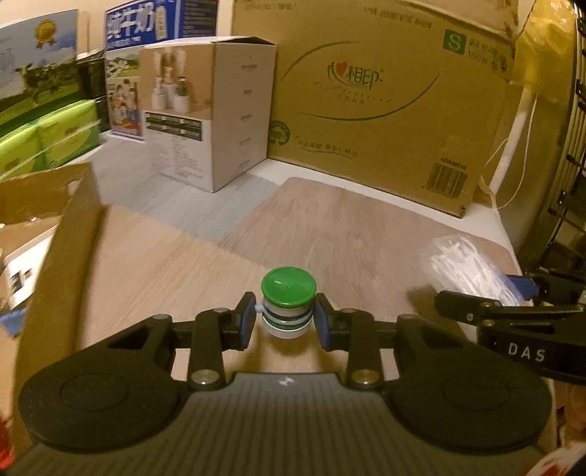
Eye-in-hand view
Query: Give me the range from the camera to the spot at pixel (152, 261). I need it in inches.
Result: 9.0 in
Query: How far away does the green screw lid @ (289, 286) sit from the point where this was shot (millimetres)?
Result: 142 mm
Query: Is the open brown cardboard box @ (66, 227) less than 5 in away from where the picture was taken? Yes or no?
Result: no
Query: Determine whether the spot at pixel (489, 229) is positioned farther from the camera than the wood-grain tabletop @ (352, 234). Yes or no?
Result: yes
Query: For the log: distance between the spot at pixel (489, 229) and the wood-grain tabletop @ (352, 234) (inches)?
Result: 9.7 in
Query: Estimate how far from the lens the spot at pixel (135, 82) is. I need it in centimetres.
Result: 37.1 cm
